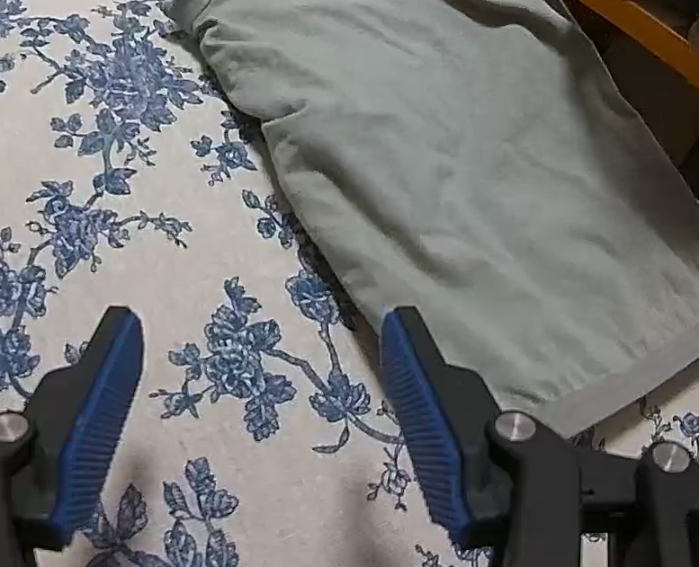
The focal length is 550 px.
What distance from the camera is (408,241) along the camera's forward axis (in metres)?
0.20

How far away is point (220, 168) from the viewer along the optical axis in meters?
0.21

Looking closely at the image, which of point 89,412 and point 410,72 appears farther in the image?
point 410,72

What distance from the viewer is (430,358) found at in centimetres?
10.6

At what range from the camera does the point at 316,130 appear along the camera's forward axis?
0.676 feet

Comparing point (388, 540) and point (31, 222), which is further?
point (31, 222)

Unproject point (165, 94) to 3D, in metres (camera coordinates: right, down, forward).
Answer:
(-0.084, -0.086, 0.232)

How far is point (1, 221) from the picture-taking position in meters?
0.17

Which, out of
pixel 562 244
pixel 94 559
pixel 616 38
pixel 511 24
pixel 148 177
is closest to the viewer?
pixel 94 559

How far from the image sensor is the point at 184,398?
0.16 m

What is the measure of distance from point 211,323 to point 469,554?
11.0 cm

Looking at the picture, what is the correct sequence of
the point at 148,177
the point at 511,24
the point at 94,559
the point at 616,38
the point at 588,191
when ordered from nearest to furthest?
the point at 94,559, the point at 148,177, the point at 588,191, the point at 511,24, the point at 616,38

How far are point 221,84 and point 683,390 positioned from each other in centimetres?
25.1

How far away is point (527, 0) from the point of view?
0.947 ft

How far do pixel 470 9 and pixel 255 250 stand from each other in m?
0.21

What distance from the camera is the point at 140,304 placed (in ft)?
0.56

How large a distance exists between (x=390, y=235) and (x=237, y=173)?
68mm

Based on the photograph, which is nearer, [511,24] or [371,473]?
[371,473]

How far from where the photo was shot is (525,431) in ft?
0.28

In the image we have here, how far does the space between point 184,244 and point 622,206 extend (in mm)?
204

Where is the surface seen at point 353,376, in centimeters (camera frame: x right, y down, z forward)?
(0.2, 3.0, 17.8)

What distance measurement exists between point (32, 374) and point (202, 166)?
109 mm

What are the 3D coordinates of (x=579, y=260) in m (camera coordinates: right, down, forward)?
(0.098, -0.006, 0.222)
